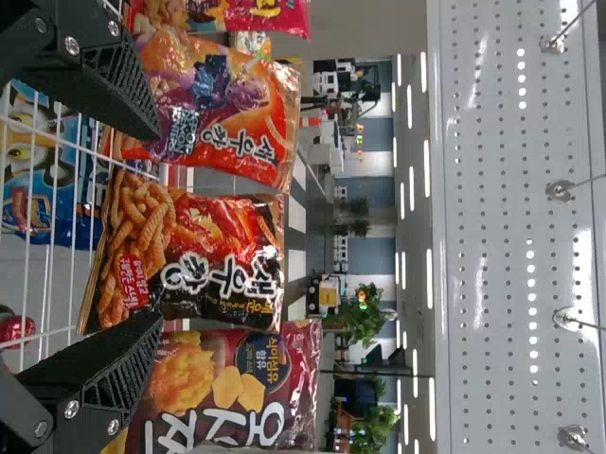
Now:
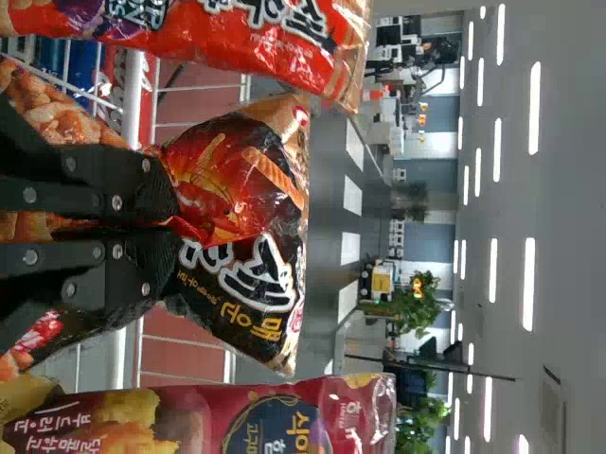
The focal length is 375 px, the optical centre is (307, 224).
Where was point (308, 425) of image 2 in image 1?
[276, 343]
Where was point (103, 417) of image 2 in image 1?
[175, 341]
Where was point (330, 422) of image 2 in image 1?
[288, 344]
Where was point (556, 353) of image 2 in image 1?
hidden
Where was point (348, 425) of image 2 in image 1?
[298, 346]
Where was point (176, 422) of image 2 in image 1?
[211, 342]
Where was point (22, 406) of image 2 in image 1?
hidden
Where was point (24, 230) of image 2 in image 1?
[153, 247]
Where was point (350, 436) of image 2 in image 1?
[299, 352]
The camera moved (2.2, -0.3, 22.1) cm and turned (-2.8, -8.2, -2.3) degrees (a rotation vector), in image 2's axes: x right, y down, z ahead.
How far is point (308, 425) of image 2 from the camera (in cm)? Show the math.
Match in image 1: (276, 343)
Lens distortion: small
With the camera's turn undone = (276, 343) rotated by (2.8, 8.2, 2.3) degrees = (326, 323)
Disparity in y = 323 − 425 = -102 px
Pixels from centre = 323 − 224 = 99 px
Depth = (focal length × move down − pixels from centre × move ahead) / disparity = (375 × (-0.3) − 99 × 22.1) / (-102) = (-112.5 − 2187.9) / (-102) = -2300.4 / (-102) = 22.6 cm
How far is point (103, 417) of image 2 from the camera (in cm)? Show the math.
Match in image 1: (175, 341)
Lens distortion: small
With the camera's turn undone = (175, 341) rotated by (2.8, 8.2, 2.3) degrees = (230, 313)
Disparity in x = 230 − 103 = 127 px
Pixels from centre = 230 − 307 = -77 px
Depth = (focal length × move right − pixels from centre × move ahead) / disparity = (375 × 2.2 − (-77) × 22.1) / 127 = (825 − (-1701.7)) / 127 = 2526.7 / 127 = 19.9 cm
